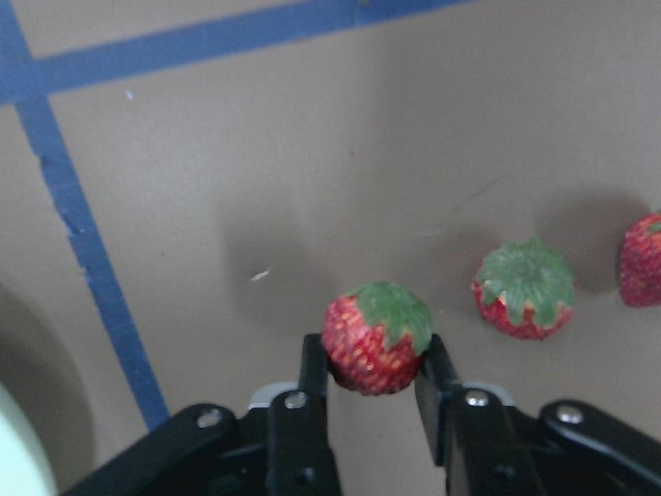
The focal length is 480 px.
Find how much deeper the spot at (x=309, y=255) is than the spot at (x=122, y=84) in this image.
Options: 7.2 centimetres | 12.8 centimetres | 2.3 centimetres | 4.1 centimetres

2.3 centimetres

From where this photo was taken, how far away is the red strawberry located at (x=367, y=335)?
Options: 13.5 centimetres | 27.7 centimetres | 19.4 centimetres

13.5 centimetres

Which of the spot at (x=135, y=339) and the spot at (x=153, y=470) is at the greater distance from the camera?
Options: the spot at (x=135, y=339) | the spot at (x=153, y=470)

the spot at (x=135, y=339)

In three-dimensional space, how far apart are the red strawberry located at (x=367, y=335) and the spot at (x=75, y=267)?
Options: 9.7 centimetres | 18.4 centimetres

9.7 centimetres

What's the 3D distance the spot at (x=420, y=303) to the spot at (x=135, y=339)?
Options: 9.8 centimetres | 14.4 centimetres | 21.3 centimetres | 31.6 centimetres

9.8 centimetres

